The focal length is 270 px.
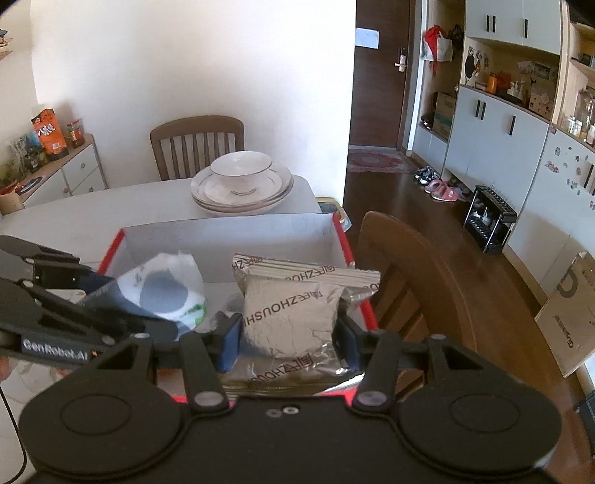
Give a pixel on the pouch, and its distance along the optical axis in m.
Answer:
(294, 317), 0.126 m

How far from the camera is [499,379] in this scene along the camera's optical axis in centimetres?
5.4

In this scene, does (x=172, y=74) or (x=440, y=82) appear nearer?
(x=172, y=74)

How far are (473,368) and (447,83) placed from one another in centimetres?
292.2

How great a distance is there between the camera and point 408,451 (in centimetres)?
3.9

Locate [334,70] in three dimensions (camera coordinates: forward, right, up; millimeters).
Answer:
(1020, 191, 815)

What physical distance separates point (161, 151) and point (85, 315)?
124.9 centimetres

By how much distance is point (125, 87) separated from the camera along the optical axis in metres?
0.939

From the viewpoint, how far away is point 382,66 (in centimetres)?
227.1

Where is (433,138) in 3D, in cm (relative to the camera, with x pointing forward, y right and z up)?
(227.6, 138.9, 113.3)

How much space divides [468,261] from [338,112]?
120.5 cm

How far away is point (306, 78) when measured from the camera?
3.418 ft

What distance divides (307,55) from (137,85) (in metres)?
0.780

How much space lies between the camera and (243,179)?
0.469 meters

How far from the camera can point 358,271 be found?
0.154 metres

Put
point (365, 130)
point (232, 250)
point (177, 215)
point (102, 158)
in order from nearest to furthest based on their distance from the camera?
point (232, 250), point (177, 215), point (102, 158), point (365, 130)

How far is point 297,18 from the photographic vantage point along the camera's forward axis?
2.780 feet

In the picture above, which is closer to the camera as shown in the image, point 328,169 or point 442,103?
point 328,169
